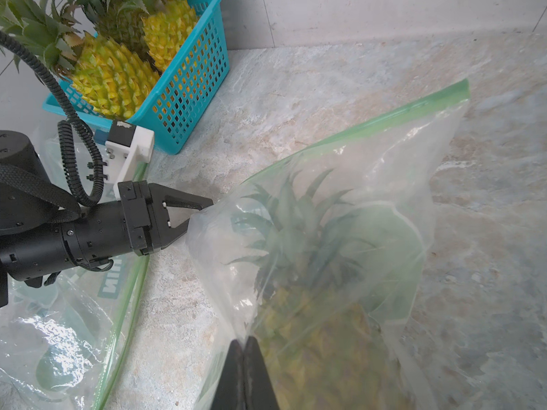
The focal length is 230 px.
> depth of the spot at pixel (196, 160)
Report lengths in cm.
That's 37.1 centimetres.
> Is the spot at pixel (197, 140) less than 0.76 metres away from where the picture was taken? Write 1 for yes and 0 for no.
1
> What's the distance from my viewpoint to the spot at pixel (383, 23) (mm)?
I'd estimate 339 millimetres.
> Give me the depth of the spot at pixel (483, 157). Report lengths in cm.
The spot at pixel (483, 157) sits about 25.0 centimetres away.
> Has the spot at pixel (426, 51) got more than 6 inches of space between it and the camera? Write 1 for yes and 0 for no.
1
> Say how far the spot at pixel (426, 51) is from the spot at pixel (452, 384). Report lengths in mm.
It's about 339 millimetres.
